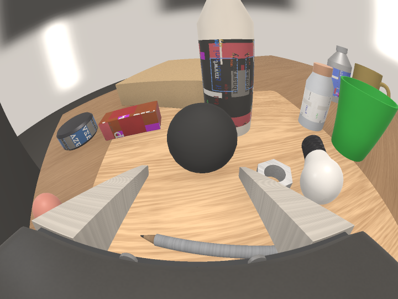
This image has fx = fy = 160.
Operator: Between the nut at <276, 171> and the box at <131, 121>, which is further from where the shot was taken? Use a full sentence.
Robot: Of the box at <131, 121> and the nut at <276, 171>, the more distant from the viewpoint is the box.
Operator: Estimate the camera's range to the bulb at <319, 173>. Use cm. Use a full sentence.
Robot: The camera sees the bulb at <319, 173> at a depth of 10 centimeters.
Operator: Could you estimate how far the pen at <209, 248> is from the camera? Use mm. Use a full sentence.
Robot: The pen at <209, 248> has a depth from the camera of 97 millimeters.
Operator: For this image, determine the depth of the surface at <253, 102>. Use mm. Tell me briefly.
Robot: The depth of the surface at <253, 102> is 283 millimeters.
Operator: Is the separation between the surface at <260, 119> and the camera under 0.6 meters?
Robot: Yes.
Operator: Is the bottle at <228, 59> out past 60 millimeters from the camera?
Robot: Yes.
